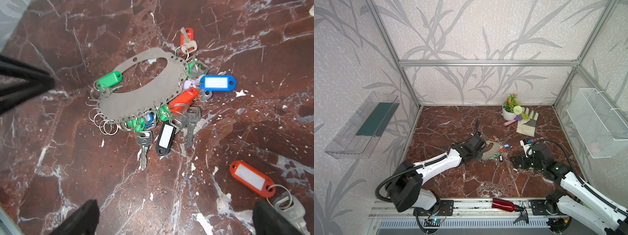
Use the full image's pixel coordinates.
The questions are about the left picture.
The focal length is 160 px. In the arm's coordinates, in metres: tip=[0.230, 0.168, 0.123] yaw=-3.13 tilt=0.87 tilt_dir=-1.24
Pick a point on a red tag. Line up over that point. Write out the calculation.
Red tag: pixel (184, 99)
Where the gripper would land: (205, 192)
Offset right in the image: about -0.018 m
Offset up in the image: about 0.111 m
Image right, in the arm's axes = (cos(yaw), sin(yaw)) = (cos(-3.13), sin(-3.13)) = (-1.000, -0.012)
Image up, in the arm's axes = (-sin(yaw), cos(yaw)) = (0.012, -1.000)
Move = offset right * image right + offset up * image up = -0.018 * (-1.000, -0.012) + 0.111 * (0.012, -1.000) = (0.019, -0.111) m
Target = tip + move = (0.230, 0.168) + (0.019, -0.111) = (0.249, 0.057) m
Length of the move = sqrt(0.019^2 + (-0.111)^2) = 0.113 m
Lined up before the move (within 0.02 m)? 0.113 >= 0.02, so no
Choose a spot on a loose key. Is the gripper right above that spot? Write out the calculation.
Loose key: pixel (290, 210)
Where the gripper would land: (205, 192)
Offset right in the image: about 0.086 m
Offset up in the image: about -0.015 m
Image right, in the arm's axes = (cos(yaw), sin(yaw)) = (cos(-3.13), sin(-3.13)) = (-1.000, -0.012)
Image up, in the arm's axes = (-sin(yaw), cos(yaw)) = (0.012, -1.000)
Move = offset right * image right + offset up * image up = 0.086 * (-1.000, -0.012) + (-0.015) * (0.012, -1.000) = (-0.086, 0.014) m
Target = tip + move = (0.230, 0.168) + (-0.086, 0.014) = (0.144, 0.182) m
Length of the move = sqrt((-0.086)^2 + 0.014^2) = 0.087 m
Lined up (within 0.02 m)? 0.087 >= 0.02, so no
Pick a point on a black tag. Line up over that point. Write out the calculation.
Black tag: pixel (165, 136)
Where the gripper would land: (205, 192)
Offset right in the image: about -0.050 m
Offset up in the image: about 0.068 m
Image right, in the arm's axes = (cos(yaw), sin(yaw)) = (cos(-3.13), sin(-3.13)) = (-1.000, -0.012)
Image up, in the arm's axes = (-sin(yaw), cos(yaw)) = (0.012, -1.000)
Move = offset right * image right + offset up * image up = -0.050 * (-1.000, -0.012) + 0.068 * (0.012, -1.000) = (0.051, -0.067) m
Target = tip + move = (0.230, 0.168) + (0.051, -0.067) = (0.281, 0.101) m
Length of the move = sqrt(0.051^2 + (-0.067)^2) = 0.084 m
Lined up before the move (within 0.02 m)? 0.084 >= 0.02, so no
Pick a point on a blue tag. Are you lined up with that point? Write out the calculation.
Blue tag: pixel (218, 83)
Where the gripper would land: (205, 192)
Offset right in the image: about 0.030 m
Offset up in the image: about 0.130 m
Image right, in the arm's axes = (cos(yaw), sin(yaw)) = (cos(-3.13), sin(-3.13)) = (-1.000, -0.012)
Image up, in the arm's axes = (-sin(yaw), cos(yaw)) = (0.012, -1.000)
Move = offset right * image right + offset up * image up = 0.030 * (-1.000, -0.012) + 0.130 * (0.012, -1.000) = (-0.028, -0.130) m
Target = tip + move = (0.230, 0.168) + (-0.028, -0.130) = (0.202, 0.038) m
Length of the move = sqrt((-0.028)^2 + (-0.130)^2) = 0.133 m
Lined up (within 0.02 m)? 0.133 >= 0.02, so no
